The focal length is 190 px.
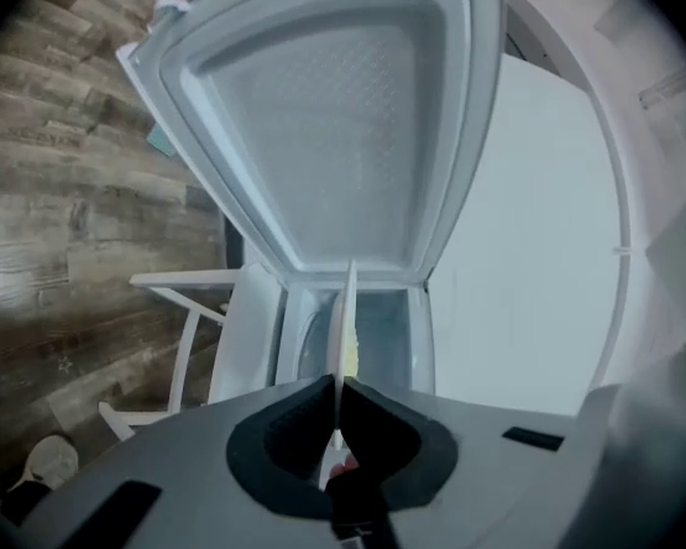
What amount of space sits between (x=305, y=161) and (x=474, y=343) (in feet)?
2.594

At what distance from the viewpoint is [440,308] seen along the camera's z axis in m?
0.614

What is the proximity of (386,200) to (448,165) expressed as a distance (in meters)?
0.061

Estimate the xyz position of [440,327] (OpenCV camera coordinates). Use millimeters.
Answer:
(354, 186, 619)

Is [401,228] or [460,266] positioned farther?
[460,266]

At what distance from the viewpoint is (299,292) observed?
12.23 inches

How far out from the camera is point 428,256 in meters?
0.226

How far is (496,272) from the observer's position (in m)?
0.576

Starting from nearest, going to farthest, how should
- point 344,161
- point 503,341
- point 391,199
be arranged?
point 344,161, point 391,199, point 503,341

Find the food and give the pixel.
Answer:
(351,360)

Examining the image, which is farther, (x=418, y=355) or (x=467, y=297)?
(x=467, y=297)

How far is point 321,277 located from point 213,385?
0.689 feet

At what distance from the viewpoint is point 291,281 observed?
0.309 metres

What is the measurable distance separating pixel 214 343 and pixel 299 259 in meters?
0.589

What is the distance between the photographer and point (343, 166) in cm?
13.9

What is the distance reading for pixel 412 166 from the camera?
0.433 ft

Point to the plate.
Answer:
(346, 306)

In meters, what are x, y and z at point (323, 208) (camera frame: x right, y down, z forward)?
(-0.019, -0.066, 0.180)

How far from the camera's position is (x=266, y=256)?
0.241 metres
